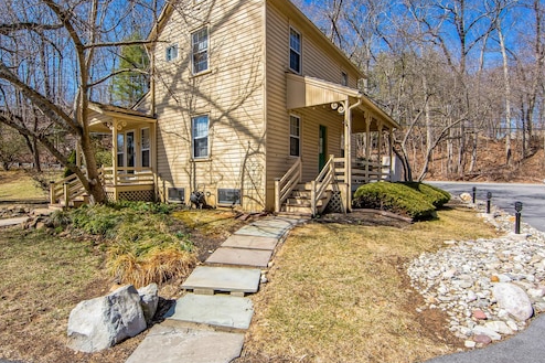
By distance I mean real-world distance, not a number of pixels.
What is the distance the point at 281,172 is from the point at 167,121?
15.9ft

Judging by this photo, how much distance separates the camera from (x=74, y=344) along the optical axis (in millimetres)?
3043

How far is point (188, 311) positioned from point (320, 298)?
165 centimetres

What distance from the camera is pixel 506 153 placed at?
29.3 m

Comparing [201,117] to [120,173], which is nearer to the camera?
[201,117]

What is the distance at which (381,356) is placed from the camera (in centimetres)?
304

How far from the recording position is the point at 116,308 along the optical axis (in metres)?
3.26

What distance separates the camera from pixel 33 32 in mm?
7564

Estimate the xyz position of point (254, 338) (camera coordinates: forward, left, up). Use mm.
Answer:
(3292, 201, -1607)

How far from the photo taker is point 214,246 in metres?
6.13

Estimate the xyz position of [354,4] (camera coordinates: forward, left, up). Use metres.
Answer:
(20.73, -5.35, 11.68)

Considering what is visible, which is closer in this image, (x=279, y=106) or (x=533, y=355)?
(x=533, y=355)

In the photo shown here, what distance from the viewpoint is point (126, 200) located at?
10.8 meters

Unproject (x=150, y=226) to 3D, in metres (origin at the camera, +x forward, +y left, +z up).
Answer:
(6.85, 2.74, -1.00)

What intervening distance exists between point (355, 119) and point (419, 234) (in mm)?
7994

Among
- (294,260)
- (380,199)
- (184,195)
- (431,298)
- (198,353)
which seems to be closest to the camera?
(198,353)

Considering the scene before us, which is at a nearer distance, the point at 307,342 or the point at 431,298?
the point at 307,342

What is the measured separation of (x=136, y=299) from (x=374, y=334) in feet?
8.44

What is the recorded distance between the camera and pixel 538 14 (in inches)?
1067

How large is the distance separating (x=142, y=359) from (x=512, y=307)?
13.3ft

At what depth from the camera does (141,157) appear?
41.0 feet

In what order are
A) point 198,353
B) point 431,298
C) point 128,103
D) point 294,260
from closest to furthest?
point 198,353 < point 431,298 < point 294,260 < point 128,103

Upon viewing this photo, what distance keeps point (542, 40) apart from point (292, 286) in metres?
35.2
